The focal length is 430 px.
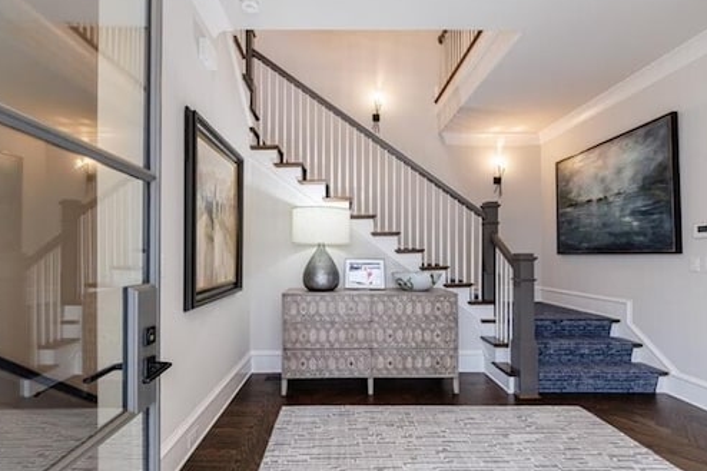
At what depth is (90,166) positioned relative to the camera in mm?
1551

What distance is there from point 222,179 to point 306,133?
1.76 meters

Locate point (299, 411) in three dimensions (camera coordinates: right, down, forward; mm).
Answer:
(-416, 1373, 3286)

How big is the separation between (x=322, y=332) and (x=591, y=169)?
334 centimetres

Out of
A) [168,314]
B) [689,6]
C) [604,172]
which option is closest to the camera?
[168,314]

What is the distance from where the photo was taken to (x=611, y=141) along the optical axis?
428 centimetres

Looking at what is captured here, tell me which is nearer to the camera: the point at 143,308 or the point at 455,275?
the point at 143,308

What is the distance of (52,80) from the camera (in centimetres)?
159

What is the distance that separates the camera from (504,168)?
575cm

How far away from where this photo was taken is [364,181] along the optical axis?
189 inches

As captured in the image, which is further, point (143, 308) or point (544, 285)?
point (544, 285)

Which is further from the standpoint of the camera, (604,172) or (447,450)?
(604,172)

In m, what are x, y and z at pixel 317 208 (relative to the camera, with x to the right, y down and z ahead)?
(-0.33, -0.25, 3.94)

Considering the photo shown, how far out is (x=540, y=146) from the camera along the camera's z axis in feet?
18.9

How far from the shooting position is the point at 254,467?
2407mm

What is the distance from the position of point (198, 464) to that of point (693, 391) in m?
3.75

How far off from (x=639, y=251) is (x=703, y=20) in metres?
1.88

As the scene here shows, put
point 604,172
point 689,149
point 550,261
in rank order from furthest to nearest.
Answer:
point 550,261
point 604,172
point 689,149

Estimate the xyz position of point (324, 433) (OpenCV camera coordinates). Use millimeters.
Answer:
(-199, 1351, 2877)

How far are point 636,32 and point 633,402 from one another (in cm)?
291

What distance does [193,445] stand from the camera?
103 inches

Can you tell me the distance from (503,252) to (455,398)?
142 cm

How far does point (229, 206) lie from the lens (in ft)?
11.2
